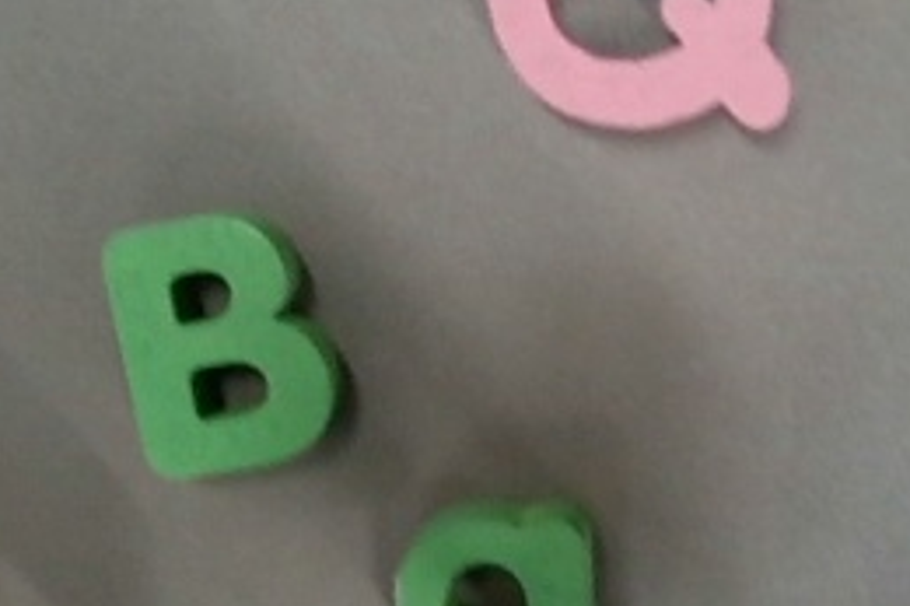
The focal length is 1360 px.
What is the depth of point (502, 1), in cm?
15.5
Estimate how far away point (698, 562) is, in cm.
17.2
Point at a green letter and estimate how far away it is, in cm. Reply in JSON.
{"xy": [201, 288], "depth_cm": 16.9}
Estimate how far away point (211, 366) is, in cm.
16.5
